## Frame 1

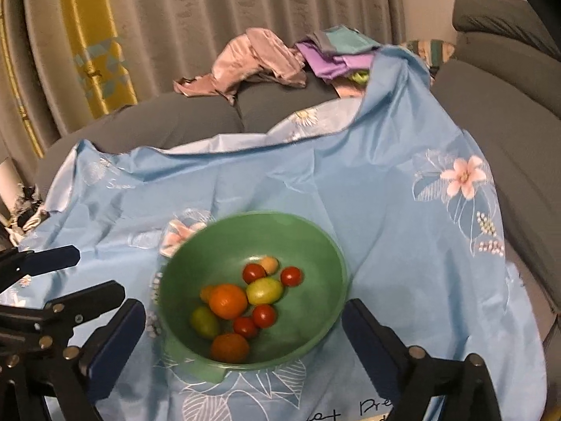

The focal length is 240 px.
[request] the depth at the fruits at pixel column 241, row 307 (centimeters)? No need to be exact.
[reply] 28 centimetres
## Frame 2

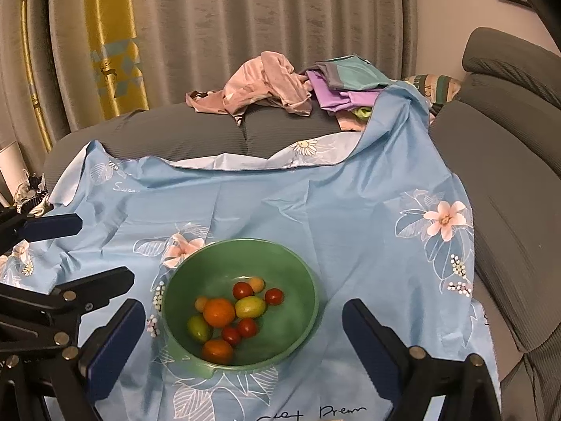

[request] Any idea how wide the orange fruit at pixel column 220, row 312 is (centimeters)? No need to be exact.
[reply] 5 centimetres
